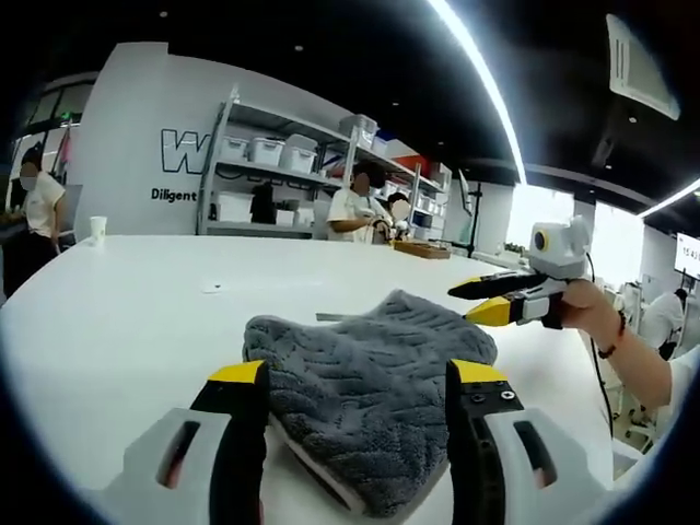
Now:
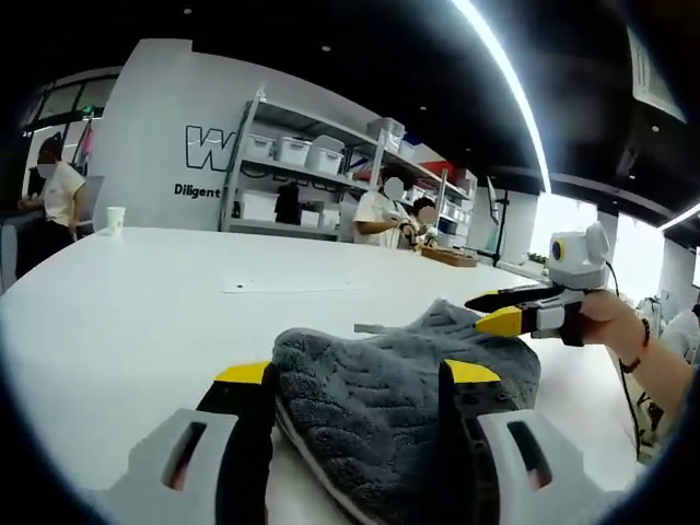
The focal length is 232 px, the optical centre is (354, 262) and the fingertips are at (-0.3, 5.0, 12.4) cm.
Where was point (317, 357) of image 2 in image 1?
[278, 338]
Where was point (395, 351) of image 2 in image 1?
[350, 335]
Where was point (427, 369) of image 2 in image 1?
[376, 348]
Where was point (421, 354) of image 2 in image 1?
[372, 337]
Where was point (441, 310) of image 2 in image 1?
[397, 299]
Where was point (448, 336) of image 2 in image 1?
[403, 322]
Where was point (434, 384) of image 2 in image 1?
[382, 361]
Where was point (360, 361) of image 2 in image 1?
[317, 343]
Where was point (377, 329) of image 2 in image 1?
[338, 317]
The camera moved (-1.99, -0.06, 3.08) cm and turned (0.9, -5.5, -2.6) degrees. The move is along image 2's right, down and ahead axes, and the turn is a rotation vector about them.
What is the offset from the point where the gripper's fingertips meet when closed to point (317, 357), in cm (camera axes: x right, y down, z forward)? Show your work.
Same point in image 1: (278, 338)
Lens distortion: small
Corrected for the turn = (278, 338) rotated by (-0.9, 5.5, 2.6) degrees = (298, 337)
Disparity in y = 337 - 357 = -20 px
Pixels from centre = 337 - 262 = 75 px
Depth = (focal length * move down - pixels from centre * move ahead) / disparity = (232 * (-0.06) - 75 * 3.08) / (-20) = (-13.92 - 231) / (-20) = -244.92 / (-20) = 12.2 cm
Right of the camera ~ -2.1 cm
Down from the camera ~ 5.4 cm
Offset = (right, down, depth) - fingertips = (-2.1, 5.4, 12.2) - (-0.3, 5.0, 12.4) = (-1.8, 0.4, -0.2) cm
If I closed now, would that point be between the fingertips? yes
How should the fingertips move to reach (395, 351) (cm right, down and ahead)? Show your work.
Same point in image 1: (350, 335)
Lens distortion: too large to triangulate
Depth by eye ~ 17.5 cm
Right of the camera ~ 3.3 cm
Down from the camera ~ 7.2 cm
Offset = (right, down, depth) - fingertips = (3.3, 7.2, 17.5) - (-0.3, 5.0, 12.4) = (3.6, 2.2, 5.1) cm
If I closed now, would that point be between the fingertips? no
